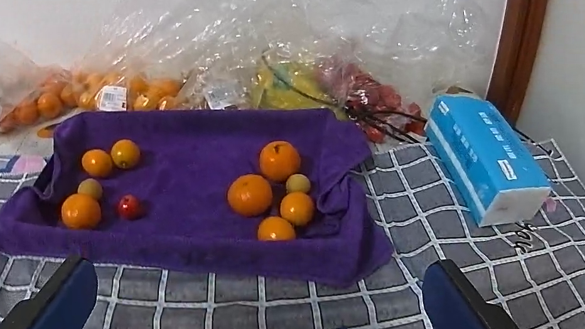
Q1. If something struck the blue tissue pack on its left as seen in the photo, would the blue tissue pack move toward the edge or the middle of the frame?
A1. The edge.

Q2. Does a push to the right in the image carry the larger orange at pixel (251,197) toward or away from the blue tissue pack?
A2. Toward.

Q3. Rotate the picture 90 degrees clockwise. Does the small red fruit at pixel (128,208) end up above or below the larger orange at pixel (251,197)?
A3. Above.

